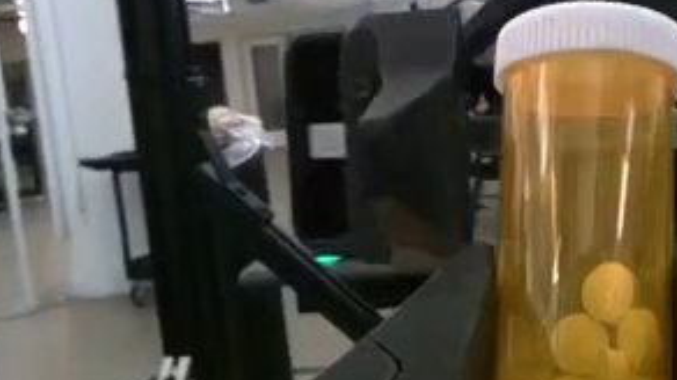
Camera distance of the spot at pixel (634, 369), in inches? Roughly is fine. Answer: approximately 3in
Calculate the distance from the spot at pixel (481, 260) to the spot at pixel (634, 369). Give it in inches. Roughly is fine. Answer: approximately 1in
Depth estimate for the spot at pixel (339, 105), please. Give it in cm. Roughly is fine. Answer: approximately 20cm
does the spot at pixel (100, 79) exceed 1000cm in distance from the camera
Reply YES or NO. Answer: NO
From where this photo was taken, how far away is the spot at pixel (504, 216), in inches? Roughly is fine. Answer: approximately 4in
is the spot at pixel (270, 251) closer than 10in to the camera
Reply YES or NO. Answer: NO
